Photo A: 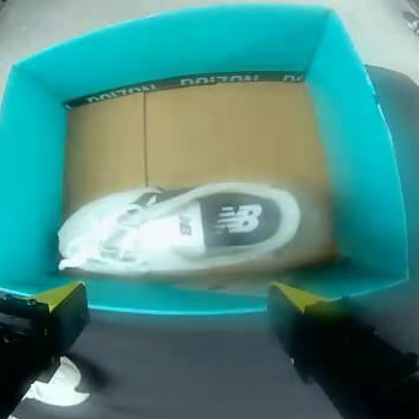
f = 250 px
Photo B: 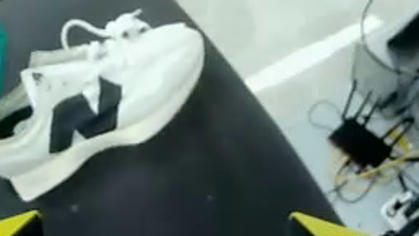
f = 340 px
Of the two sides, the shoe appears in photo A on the left.
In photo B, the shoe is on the left.
